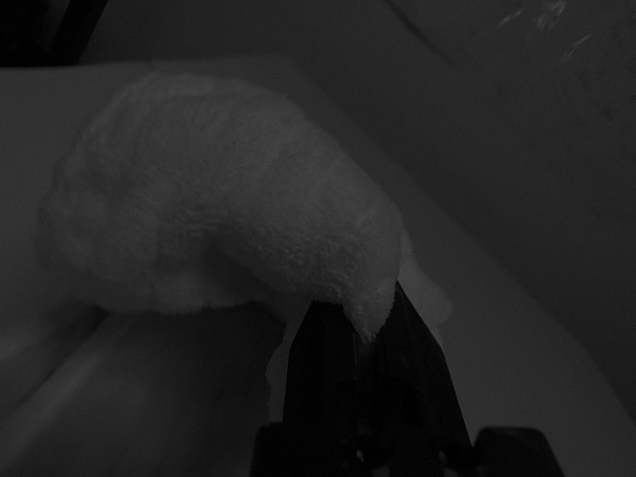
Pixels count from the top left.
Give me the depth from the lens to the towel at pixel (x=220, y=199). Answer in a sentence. In this image, the depth of the towel at pixel (x=220, y=199) is roughly 9.3 cm.
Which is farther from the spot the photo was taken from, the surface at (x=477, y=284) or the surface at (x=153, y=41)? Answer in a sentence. Of the surface at (x=477, y=284) and the surface at (x=153, y=41), the one farther from the camera is the surface at (x=153, y=41).
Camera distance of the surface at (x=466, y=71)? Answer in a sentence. The z-distance from the camera to the surface at (x=466, y=71) is 86.9 cm.
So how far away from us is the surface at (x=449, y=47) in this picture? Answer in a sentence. Relative to the camera, the surface at (x=449, y=47) sits at a depth of 86.0 cm.
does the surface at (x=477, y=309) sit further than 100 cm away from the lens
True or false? False
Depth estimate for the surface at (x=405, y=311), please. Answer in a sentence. The camera sees the surface at (x=405, y=311) at a depth of 9.6 cm.
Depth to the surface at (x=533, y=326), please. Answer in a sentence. From where the picture was taken, the surface at (x=533, y=326) is about 82.1 cm away.
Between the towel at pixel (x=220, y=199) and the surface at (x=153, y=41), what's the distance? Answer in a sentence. The actual distance between the towel at pixel (x=220, y=199) and the surface at (x=153, y=41) is close to 121.0 cm.
